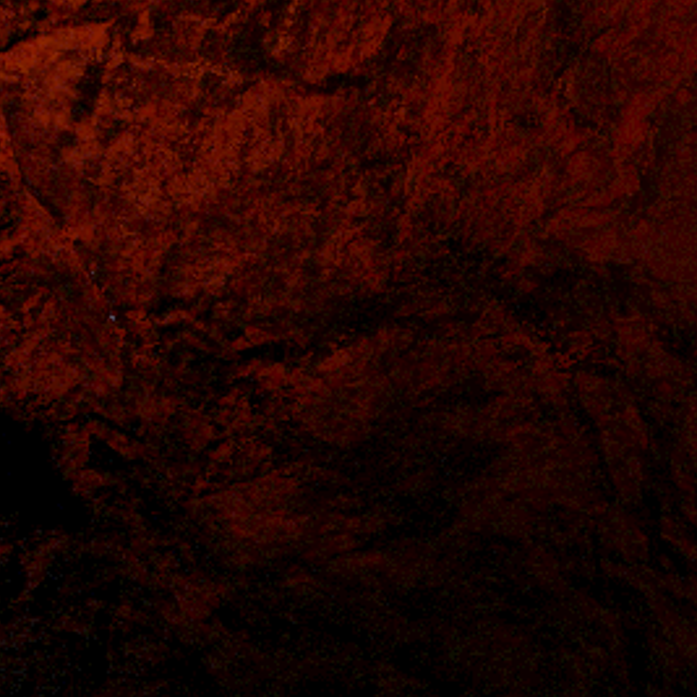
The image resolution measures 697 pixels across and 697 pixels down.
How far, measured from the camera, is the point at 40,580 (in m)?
2.65

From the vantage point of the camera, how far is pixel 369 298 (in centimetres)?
217

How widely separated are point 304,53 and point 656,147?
2.73 feet

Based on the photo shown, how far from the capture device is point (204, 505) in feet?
7.91

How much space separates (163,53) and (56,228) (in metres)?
0.52

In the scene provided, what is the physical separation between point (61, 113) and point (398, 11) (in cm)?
84

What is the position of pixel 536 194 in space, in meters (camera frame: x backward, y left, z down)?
(-2.14, -0.48, -0.36)

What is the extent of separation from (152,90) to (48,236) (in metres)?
0.49

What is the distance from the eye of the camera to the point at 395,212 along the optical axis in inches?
84.3

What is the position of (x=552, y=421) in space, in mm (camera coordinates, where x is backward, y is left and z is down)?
(-2222, -556, 202)

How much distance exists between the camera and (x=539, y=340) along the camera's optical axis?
2.20 meters

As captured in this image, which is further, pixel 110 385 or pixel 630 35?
pixel 110 385

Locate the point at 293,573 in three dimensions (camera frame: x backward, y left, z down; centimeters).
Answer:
(-230, 15, 63)

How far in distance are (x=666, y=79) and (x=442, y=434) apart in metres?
1.00

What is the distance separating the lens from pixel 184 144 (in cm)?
227

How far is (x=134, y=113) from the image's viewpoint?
2285 millimetres

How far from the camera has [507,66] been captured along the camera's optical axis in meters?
2.10

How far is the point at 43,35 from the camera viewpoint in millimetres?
2295

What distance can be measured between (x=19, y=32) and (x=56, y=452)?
1065mm
